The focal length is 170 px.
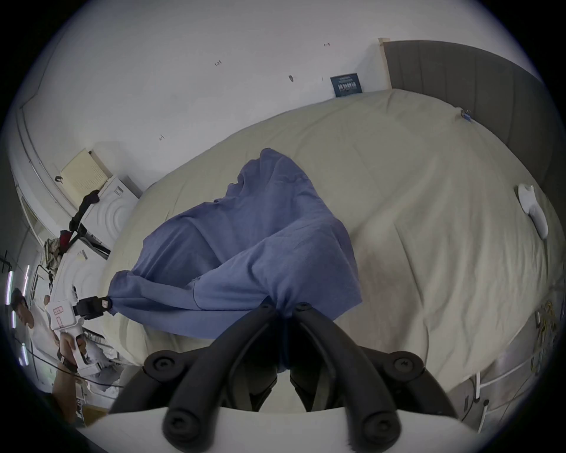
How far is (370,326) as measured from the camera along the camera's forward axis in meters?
0.15

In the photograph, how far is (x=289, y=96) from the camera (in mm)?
797

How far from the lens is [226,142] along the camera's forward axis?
2.726 feet

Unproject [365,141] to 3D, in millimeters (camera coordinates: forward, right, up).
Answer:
(350, 204, 213)

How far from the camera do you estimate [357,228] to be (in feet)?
0.77

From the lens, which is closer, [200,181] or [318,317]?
[318,317]

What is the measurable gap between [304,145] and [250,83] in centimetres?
70.9

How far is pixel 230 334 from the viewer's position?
2.44 inches

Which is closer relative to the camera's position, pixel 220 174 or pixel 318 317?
pixel 318 317

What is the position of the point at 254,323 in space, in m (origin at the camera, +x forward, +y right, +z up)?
(0.072, -0.014, -0.047)

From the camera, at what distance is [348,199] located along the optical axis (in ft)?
0.89

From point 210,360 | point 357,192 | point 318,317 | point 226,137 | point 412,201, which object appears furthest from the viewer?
point 226,137

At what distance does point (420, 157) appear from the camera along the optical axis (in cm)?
25.3

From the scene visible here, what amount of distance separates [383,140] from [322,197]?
234mm

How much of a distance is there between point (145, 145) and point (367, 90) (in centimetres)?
163.7

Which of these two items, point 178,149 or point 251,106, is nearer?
point 251,106

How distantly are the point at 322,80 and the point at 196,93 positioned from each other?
2.513 feet

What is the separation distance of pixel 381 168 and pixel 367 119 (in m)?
0.27

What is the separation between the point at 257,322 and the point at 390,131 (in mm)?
493

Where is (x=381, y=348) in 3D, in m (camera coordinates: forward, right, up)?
(0.133, 0.110, -0.136)

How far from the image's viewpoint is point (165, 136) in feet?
2.98

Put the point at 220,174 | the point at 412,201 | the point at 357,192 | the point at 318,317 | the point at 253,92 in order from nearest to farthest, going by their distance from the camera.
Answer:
the point at 318,317, the point at 412,201, the point at 357,192, the point at 220,174, the point at 253,92

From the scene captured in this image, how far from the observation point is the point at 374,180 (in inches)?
10.74
